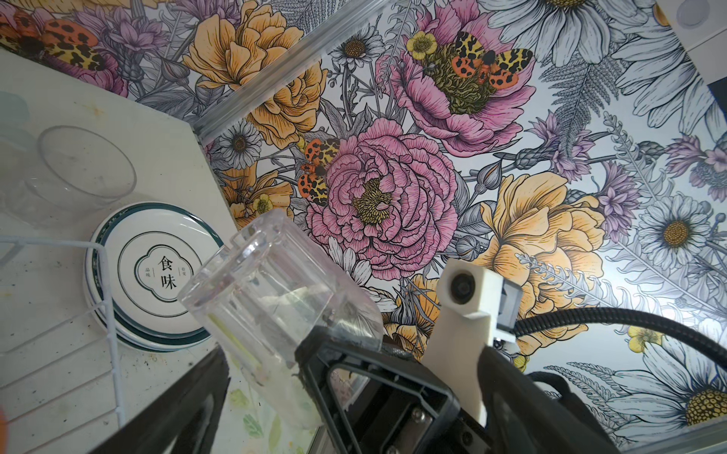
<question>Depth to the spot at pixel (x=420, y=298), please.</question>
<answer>Approx. 585 mm</answer>
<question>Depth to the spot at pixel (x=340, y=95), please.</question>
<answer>Approx. 609 mm</answer>
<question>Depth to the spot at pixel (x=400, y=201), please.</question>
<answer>Approx. 588 mm</answer>
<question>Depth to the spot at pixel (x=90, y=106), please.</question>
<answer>Approx. 405 mm</answer>
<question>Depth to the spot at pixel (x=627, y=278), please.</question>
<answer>Approx. 502 mm</answer>
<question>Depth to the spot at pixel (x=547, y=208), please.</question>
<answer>Approx. 525 mm</answer>
